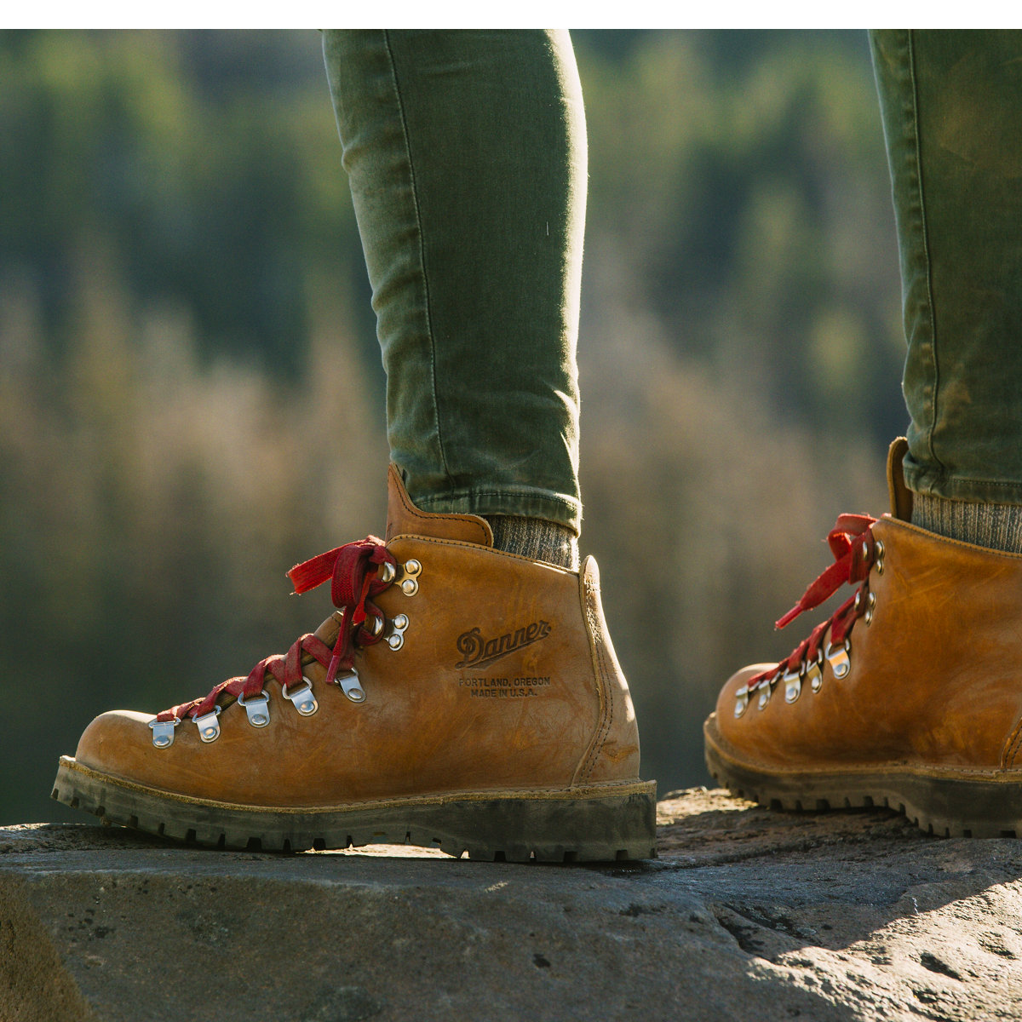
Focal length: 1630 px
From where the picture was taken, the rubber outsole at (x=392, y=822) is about 796 millimetres away.
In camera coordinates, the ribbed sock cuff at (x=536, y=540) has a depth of 809 millimetres.
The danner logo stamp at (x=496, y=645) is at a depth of 803 millimetres.
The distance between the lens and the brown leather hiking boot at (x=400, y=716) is 798 millimetres.
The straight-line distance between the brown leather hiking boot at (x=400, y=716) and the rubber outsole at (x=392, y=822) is 51 millimetres.
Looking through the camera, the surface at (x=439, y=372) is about 786 millimetres away.
